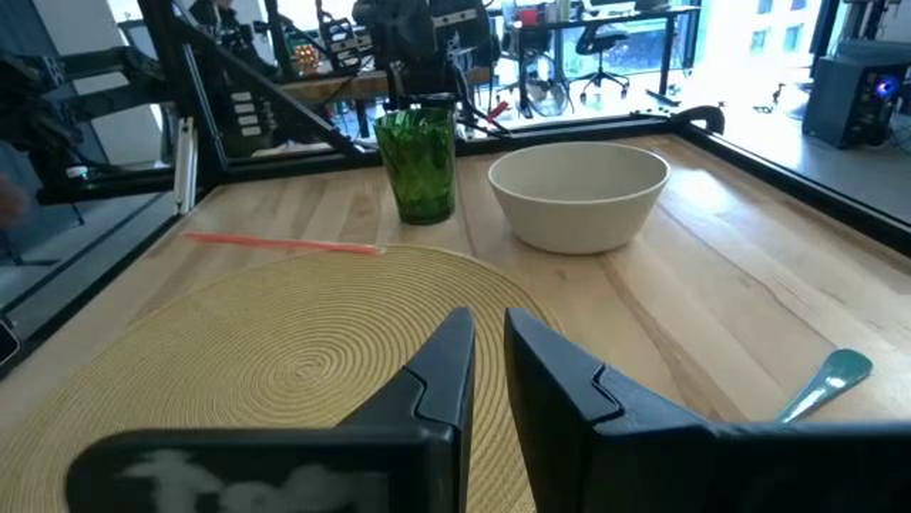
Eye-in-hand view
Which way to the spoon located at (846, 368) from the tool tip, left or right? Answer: right
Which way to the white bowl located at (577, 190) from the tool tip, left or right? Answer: right
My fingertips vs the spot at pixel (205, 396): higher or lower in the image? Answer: higher
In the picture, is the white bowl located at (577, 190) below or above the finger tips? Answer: above
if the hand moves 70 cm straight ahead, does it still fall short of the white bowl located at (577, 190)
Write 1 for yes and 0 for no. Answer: 0
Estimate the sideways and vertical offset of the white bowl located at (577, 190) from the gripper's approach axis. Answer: right 13 cm, down 6 cm
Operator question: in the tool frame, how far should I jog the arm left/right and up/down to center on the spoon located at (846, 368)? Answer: right 23 cm, down 11 cm
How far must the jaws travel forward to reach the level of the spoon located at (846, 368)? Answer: 14 cm
